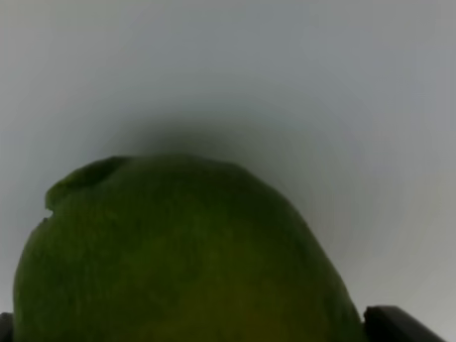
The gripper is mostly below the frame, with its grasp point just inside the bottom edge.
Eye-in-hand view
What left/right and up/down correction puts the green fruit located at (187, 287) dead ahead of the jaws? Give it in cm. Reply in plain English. To center the green fruit located at (187, 287) on the tool axis, the gripper moves 0.4 centimetres to the left and 2.8 centimetres up.
